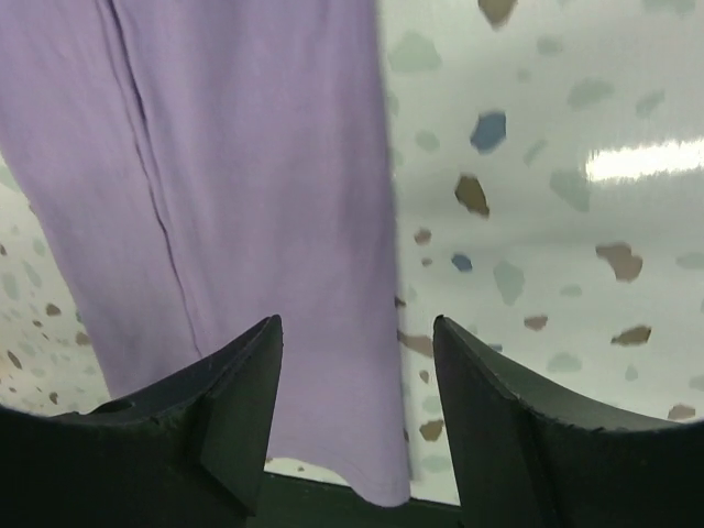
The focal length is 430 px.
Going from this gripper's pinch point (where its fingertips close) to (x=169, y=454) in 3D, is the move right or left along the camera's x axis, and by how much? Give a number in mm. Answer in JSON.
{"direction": "left", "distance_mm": 26}

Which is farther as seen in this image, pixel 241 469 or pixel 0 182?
pixel 0 182

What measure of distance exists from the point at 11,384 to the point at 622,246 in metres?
0.513

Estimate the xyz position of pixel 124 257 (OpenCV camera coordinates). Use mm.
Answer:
(-147, -8, 268)

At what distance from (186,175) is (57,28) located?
90 millimetres

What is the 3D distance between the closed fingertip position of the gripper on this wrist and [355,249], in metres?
0.065

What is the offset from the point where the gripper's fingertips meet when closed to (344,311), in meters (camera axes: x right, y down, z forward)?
(-0.007, 0.004, 0.078)

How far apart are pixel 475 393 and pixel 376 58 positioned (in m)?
0.130

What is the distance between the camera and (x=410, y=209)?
0.618 feet

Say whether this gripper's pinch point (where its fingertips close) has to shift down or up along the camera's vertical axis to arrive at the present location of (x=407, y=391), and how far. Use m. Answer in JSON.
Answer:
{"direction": "down", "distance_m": 0.048}

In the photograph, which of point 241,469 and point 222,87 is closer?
point 241,469

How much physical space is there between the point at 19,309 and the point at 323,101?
0.322 meters

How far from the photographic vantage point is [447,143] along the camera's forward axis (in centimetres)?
17.0

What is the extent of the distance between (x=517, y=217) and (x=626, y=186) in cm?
3.9

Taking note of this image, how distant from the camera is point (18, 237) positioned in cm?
29.7

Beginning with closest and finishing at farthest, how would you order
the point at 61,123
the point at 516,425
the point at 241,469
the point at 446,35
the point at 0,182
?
1. the point at 516,425
2. the point at 241,469
3. the point at 446,35
4. the point at 61,123
5. the point at 0,182

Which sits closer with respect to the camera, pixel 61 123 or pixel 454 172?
pixel 454 172

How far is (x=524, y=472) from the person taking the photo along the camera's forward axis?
0.065 meters

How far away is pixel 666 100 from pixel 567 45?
0.037 meters

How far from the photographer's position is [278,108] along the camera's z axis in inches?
7.37

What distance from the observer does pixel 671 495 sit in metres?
0.040

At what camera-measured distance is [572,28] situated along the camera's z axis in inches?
5.49

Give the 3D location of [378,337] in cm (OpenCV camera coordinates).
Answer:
(0.9, 3.5, 22.8)

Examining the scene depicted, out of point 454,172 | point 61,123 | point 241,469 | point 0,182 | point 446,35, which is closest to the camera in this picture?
point 241,469

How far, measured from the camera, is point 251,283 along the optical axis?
241 millimetres

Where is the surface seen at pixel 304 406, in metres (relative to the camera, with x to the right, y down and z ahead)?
(-0.036, 0.086, 0.275)

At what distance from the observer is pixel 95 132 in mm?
229
